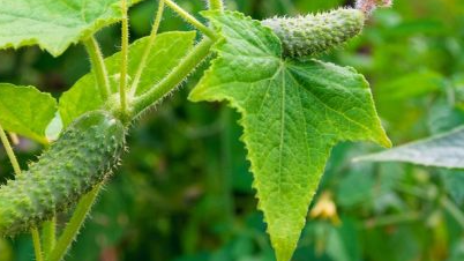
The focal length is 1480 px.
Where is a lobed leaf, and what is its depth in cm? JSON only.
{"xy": [285, 118], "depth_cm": 58.2}
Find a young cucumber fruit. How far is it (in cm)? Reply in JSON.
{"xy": [57, 176], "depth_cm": 56.7}
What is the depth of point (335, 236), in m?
0.964
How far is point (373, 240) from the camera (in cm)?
102.6
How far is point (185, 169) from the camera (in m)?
1.293
